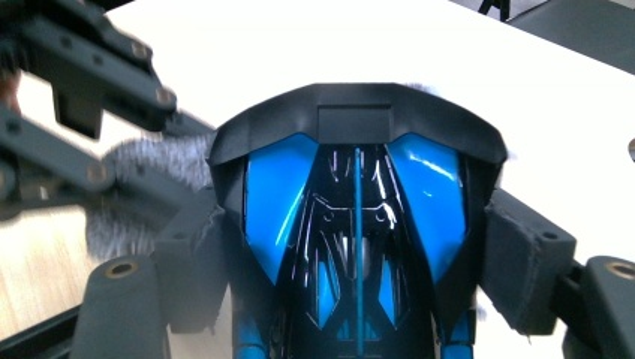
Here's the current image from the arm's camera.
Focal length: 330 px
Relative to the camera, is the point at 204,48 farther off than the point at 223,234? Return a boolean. True
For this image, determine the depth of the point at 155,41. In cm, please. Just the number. 37.3
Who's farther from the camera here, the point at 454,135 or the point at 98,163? point at 98,163
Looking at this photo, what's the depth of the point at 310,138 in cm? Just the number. 7.5
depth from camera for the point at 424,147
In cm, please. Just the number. 7.5
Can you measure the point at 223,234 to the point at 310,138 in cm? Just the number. 3.1
